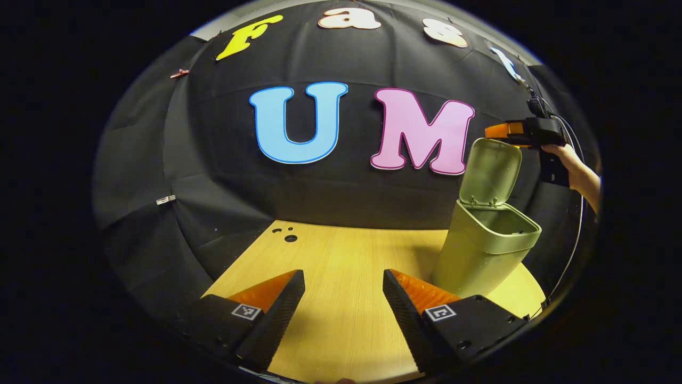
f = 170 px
distance from the pale green garbage bin at x=480, y=256 to the wooden desktop at x=341, y=256 is roughly 43.0 cm
distance from pixel x=412, y=181 to pixel x=364, y=124 is roughly 27.2 cm
distance from pixel x=199, y=197 to pixel x=221, y=222 is roughly 17.5 cm
distance from pixel x=350, y=233 to pixel x=245, y=82 is roughly 77.8 cm
From the viewpoint of this photo, pixel x=245, y=82 is 39.0 cm away.
The camera is separated from the wooden desktop at x=341, y=256 by 54.7 cm.
